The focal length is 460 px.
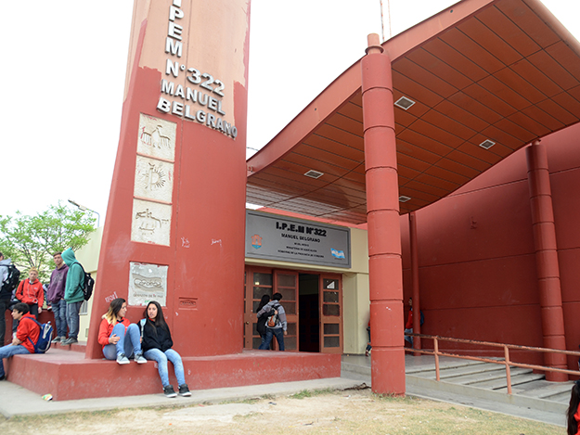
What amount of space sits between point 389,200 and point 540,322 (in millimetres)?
7514

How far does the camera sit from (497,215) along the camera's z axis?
523 inches

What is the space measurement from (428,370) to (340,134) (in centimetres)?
558

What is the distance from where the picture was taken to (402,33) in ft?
27.3

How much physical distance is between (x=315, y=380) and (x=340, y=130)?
5481 millimetres

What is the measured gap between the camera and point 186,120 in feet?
26.2

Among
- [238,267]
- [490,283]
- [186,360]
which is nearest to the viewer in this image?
[186,360]

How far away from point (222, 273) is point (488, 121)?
7243 mm

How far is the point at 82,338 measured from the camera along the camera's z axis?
12812 mm

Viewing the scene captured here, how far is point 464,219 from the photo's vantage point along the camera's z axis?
14.2m

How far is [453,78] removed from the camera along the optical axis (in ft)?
30.4

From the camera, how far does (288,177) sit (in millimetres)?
12629

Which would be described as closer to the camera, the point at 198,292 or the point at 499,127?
the point at 198,292

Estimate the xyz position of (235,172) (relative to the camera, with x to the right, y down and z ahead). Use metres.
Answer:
(-1.02, -0.83, 8.63)

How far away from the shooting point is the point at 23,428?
4430mm

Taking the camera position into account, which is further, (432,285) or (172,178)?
(432,285)

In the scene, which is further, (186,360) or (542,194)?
(542,194)

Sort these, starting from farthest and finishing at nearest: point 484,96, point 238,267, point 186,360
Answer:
point 484,96 > point 238,267 > point 186,360

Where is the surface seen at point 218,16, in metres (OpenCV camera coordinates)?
(-1.34, -3.79, 8.74)

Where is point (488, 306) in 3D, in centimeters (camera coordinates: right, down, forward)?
(570, 256, 1318)

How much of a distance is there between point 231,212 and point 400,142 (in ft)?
16.9

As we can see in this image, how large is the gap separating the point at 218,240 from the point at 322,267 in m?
5.63

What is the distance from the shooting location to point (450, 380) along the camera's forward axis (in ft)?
30.7
